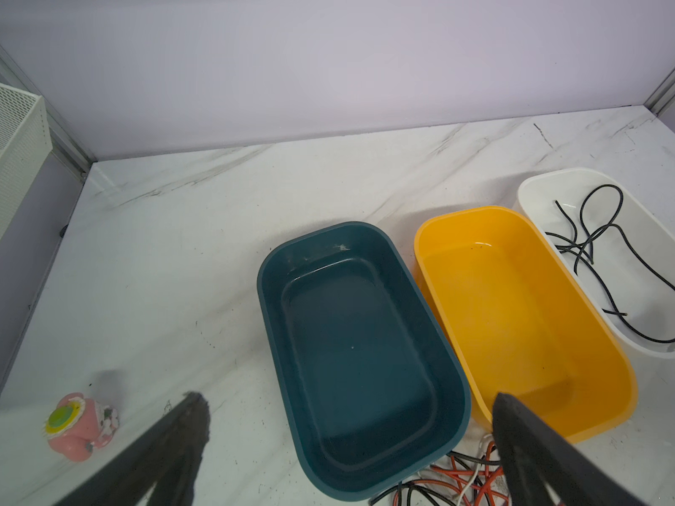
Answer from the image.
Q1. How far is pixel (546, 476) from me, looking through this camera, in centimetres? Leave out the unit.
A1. 6.9

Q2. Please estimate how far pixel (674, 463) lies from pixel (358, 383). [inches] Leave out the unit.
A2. 13.1

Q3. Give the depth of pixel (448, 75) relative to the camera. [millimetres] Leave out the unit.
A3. 503

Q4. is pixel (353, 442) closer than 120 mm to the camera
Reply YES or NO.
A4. NO

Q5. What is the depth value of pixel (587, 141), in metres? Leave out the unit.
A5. 0.523

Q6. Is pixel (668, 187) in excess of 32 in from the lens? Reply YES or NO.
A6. NO

